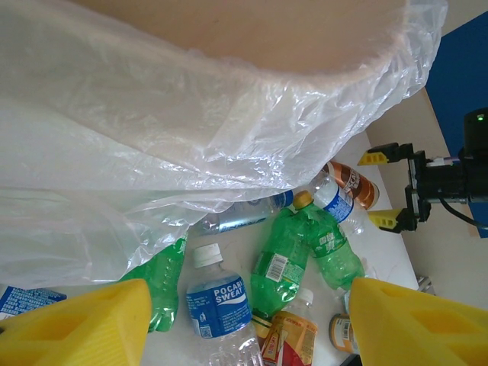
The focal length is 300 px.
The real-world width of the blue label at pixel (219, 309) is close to 5.9 centimeters.
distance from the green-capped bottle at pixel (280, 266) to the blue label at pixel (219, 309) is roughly 9.9 centimeters
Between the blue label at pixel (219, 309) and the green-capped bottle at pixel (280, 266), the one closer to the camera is the blue label.
